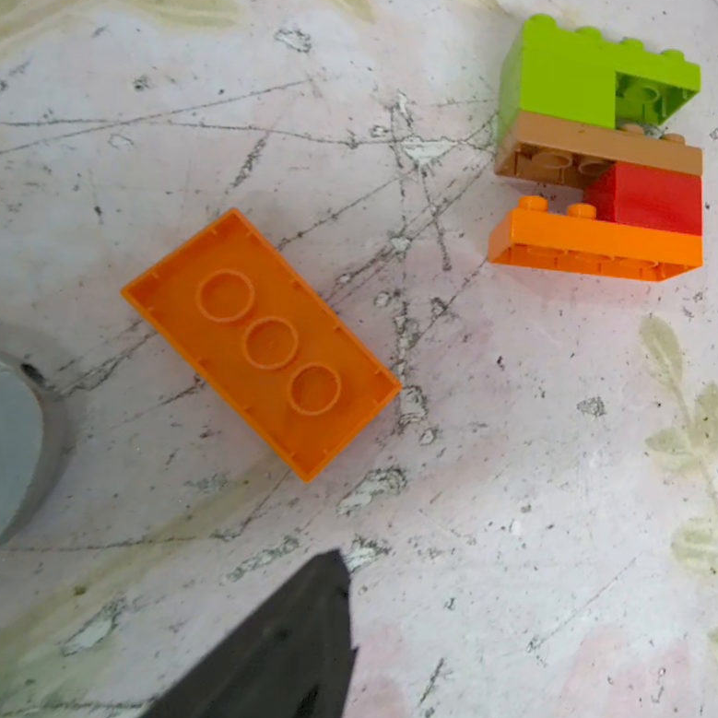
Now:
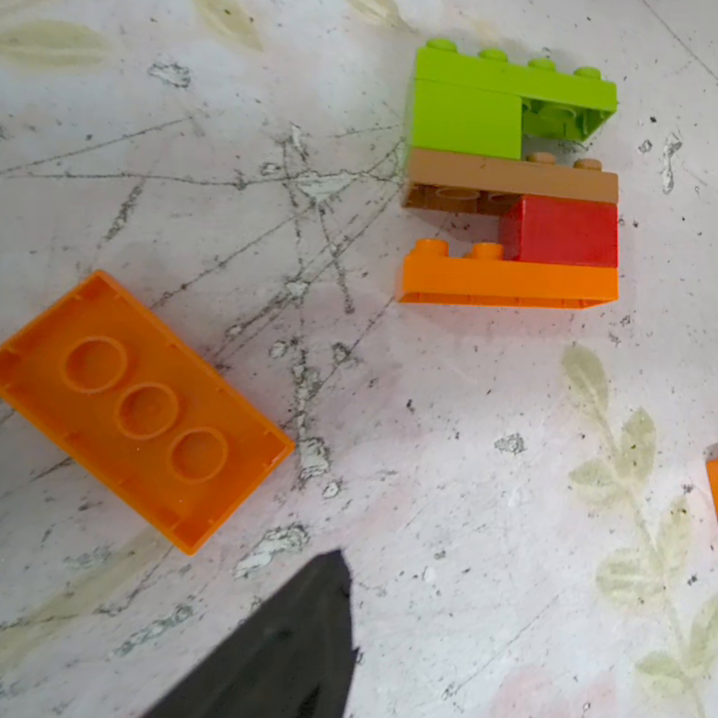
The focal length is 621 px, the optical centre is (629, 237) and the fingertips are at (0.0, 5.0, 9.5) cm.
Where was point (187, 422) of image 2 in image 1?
[305, 357]
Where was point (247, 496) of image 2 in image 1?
[358, 431]
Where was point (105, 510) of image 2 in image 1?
[224, 438]
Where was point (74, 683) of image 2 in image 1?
[190, 603]
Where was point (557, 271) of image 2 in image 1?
[647, 235]
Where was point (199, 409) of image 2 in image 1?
[316, 346]
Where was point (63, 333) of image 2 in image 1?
[199, 264]
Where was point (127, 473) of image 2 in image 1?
[252, 400]
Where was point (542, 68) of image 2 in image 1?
[632, 47]
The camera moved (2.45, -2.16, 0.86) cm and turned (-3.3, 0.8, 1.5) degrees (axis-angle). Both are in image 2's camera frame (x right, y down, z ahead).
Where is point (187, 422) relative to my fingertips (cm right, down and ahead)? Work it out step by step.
In image 1: (305, 357)
Lens distortion: small
Corrected for the turn = (305, 357) rotated by (3.3, -0.8, -1.5) degrees = (300, 330)
Disparity in x = 300 − 187 = 113 px
Pixels from centre = 300 − 629 = -329 px
Depth = (focal length × move right − pixels from centre × move ahead) / disparity = (621 × 2.45 − (-329) × 0.86) / 113 = (1521.45 − (-282.94)) / 113 = 1804.39 / 113 = 16.0 cm
Right of the camera ≈ -11.4 cm
Down from the camera ≈ 4.5 cm
Offset = (right, down, depth) − fingertips = (-11.4, 4.5, 16.0) − (0.0, 5.0, 9.5) = (-11.4, -0.5, 6.5) cm
Would closing now pinch that exact spot? no
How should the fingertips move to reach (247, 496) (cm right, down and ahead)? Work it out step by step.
In image 1: (358, 431)
Lens distortion: small
Corrected for the turn = (358, 431) rotated by (3.3, -0.8, -1.5) degrees = (357, 400)
Disparity in x = 357 − 247 = 110 px
Pixels from centre = 357 − 629 = -272 px
Depth = (focal length × move right − pixels from centre × move ahead) / disparity = (621 × 2.45 − (-272) × 0.86) / 110 = (1521.45 − (-233.92)) / 110 = 1755.37 / 110 = 16.0 cm
Right of the camera ≈ -9.9 cm
Down from the camera ≈ 6.2 cm
Offset = (right, down, depth) − fingertips = (-9.9, 6.2, 16.0) − (0.0, 5.0, 9.5) = (-9.9, 1.2, 6.5) cm
Would closing now pinch that exact spot? no
